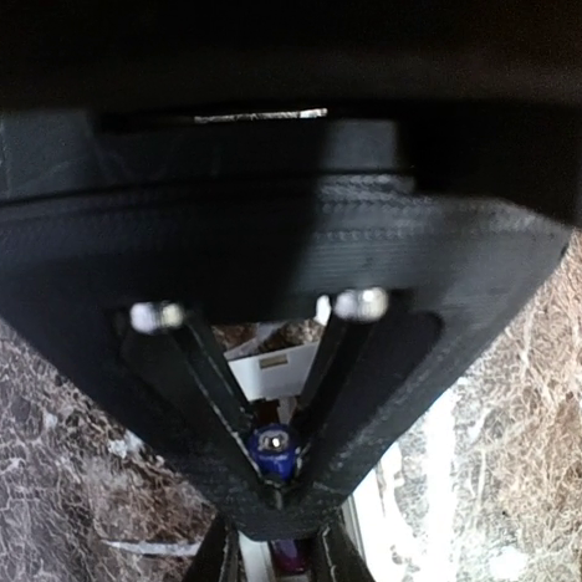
> How far are you from the blue battery at <275, 455>? Measure from the fingertips. Report lengths in meters. No need to be exact. Leave out the unit.
0.03
